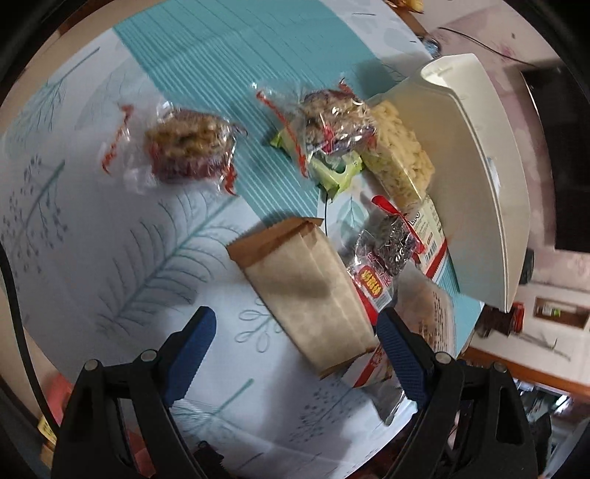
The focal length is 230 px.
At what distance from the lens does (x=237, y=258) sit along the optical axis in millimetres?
143

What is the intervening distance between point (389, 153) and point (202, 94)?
0.14 m

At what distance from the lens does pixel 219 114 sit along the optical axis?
0.13 metres

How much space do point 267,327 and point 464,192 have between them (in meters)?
0.21

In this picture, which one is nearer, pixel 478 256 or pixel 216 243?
pixel 216 243

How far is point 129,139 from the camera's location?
0.358 ft

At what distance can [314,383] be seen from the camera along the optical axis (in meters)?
0.18

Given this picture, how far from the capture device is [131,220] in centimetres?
11.7

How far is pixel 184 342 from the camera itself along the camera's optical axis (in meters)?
0.08

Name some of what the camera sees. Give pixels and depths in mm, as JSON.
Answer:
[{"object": "yellow rice block", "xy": [398, 155], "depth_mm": 149}, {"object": "nut cake", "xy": [192, 147], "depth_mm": 105}, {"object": "green packet", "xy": [332, 172], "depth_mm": 148}, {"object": "brown paper bag", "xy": [305, 290], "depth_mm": 147}]

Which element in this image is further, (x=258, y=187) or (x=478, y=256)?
(x=478, y=256)

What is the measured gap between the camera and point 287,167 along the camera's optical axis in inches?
6.06

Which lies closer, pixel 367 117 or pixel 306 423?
pixel 367 117

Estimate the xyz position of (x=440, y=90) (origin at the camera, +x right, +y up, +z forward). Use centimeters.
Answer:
(11.2, 12.2, 11.3)

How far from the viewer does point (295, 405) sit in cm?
17.5

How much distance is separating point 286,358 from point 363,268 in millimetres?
92

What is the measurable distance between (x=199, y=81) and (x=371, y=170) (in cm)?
15.3

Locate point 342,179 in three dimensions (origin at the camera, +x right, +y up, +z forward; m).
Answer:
(0.035, 0.050, 0.153)
